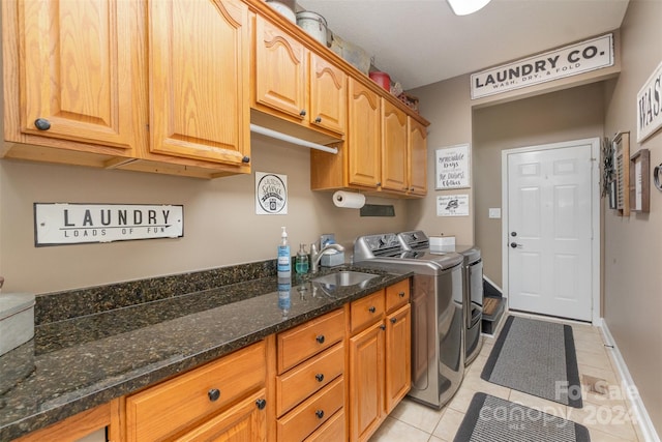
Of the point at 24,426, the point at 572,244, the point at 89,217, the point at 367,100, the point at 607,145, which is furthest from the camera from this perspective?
the point at 572,244

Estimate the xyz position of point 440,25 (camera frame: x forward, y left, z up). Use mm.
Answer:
(2152, -789, 1414)

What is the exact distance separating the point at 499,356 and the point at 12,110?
10.3 ft

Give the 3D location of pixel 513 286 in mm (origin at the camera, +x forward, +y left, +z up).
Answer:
(3594, -2204, -787)

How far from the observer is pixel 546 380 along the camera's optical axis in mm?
2135

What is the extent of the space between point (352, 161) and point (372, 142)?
322mm

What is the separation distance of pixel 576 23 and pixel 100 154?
306 centimetres

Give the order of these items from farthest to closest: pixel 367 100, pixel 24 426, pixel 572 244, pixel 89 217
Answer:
pixel 572 244
pixel 367 100
pixel 89 217
pixel 24 426

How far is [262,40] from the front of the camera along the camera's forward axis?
1.35 meters

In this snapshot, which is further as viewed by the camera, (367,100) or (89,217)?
(367,100)

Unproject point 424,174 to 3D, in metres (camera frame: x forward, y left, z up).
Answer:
(2.96, -0.93, 0.46)

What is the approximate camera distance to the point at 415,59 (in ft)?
8.59

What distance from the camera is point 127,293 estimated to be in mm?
1182

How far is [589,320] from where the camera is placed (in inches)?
125

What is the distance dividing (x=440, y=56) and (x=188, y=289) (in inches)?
104

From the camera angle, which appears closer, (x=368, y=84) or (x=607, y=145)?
(x=368, y=84)

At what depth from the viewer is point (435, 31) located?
2223 millimetres

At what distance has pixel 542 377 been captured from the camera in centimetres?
217

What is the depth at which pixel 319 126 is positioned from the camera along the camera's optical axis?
1.68m

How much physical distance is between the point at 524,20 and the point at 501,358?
259cm

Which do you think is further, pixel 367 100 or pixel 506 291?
pixel 506 291

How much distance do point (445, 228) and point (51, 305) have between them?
9.56 ft

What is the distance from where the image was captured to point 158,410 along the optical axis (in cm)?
72
